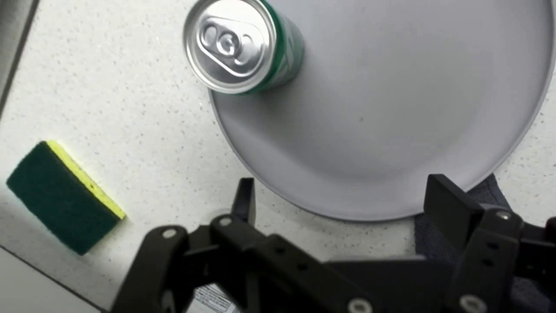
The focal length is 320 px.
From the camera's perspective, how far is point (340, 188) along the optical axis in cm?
29.2

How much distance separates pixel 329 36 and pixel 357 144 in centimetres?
9.4

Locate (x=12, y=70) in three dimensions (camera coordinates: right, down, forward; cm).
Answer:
(-26.4, -8.1, 31.3)

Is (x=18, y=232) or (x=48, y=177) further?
(x=18, y=232)

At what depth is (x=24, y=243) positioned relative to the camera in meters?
0.370

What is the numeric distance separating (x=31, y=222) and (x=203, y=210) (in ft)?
0.687

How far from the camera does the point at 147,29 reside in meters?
0.284

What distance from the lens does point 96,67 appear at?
300 millimetres

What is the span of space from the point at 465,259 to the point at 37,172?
37.9 cm

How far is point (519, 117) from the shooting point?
0.819 feet

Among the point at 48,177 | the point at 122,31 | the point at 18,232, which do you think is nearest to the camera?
the point at 122,31

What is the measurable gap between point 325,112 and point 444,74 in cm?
9.9

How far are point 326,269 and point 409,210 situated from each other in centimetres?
22.3

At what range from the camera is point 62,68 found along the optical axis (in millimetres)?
305

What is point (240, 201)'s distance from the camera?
132 millimetres

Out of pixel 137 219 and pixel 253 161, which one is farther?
pixel 137 219

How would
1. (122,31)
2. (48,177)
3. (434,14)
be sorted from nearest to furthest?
1. (434,14)
2. (122,31)
3. (48,177)

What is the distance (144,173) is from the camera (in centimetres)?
32.3

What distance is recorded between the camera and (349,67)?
0.264 metres

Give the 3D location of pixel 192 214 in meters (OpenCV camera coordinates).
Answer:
(-0.092, 0.064, 0.328)

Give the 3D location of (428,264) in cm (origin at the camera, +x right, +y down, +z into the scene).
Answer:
(4.3, 3.2, 9.1)

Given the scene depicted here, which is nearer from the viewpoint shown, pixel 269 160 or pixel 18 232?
pixel 269 160

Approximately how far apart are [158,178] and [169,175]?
1.3cm
